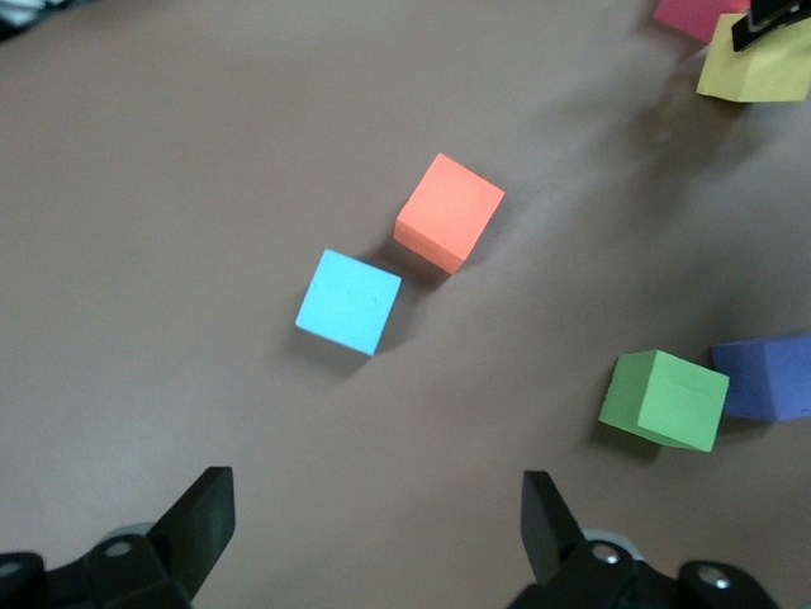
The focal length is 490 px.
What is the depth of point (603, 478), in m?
0.41
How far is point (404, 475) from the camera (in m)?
0.40
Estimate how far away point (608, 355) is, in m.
0.42
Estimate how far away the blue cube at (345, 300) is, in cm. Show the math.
Actual size ≈ 6.0 cm
Endpoints: (310, 287), (388, 317)
Size in the image = sqrt((388 - 310)^2 + (317 - 287)^2) = 84 px
Depth = focal length * actual size / size in the image = 490 * 6.0 / 84 = 35.0 cm
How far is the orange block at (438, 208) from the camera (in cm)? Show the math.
Actual size ≈ 5.9 cm
Endpoints: (413, 193), (480, 234)
Size in the image = sqrt((480 - 413)^2 + (234 - 193)^2) = 79 px
Depth = focal length * actual size / size in the image = 490 * 5.9 / 79 = 36.6 cm
